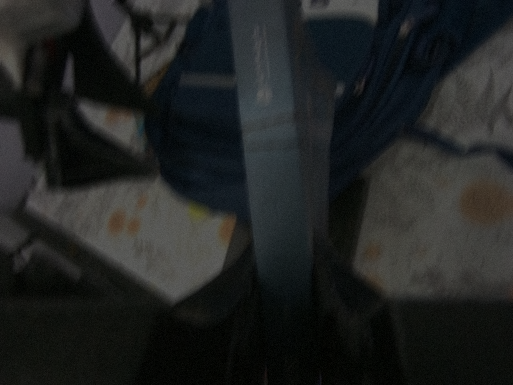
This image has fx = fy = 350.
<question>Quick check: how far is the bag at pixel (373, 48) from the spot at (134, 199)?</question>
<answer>40.7cm</answer>
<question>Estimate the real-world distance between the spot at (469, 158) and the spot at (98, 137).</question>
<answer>34.3cm</answer>
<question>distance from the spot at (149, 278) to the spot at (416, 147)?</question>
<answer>38.6cm</answer>
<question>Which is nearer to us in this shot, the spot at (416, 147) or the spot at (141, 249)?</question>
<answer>The spot at (416, 147)</answer>
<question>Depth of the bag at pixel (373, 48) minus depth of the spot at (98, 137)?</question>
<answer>6.8cm</answer>
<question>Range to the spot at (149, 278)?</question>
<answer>49.3cm</answer>
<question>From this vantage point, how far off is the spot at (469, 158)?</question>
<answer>33.5cm</answer>
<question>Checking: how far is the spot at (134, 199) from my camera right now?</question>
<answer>56.0cm</answer>
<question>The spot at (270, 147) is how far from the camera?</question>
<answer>9.4cm</answer>
